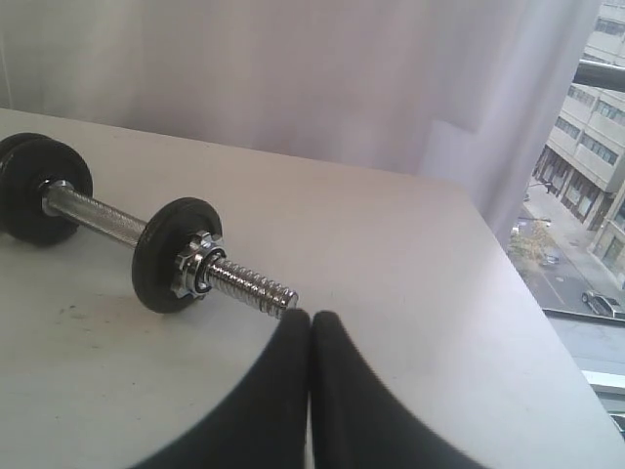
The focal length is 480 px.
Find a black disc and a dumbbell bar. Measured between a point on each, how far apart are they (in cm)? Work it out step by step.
Black disc: pixel (187, 215), depth: about 37.5 cm
Dumbbell bar: pixel (181, 263), depth: about 36.7 cm
Offset in the image plane: about 3.7 cm
Depth offset = 37.5 - 36.7 = 0.8 cm
Straight-line distance = sqrt(offset in the image plane^2 + depth offset^2) = sqrt(3.7^2 + 0.8^2) = 3.8 cm
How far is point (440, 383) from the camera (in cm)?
36.3
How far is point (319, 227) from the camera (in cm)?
54.6
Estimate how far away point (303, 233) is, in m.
0.530
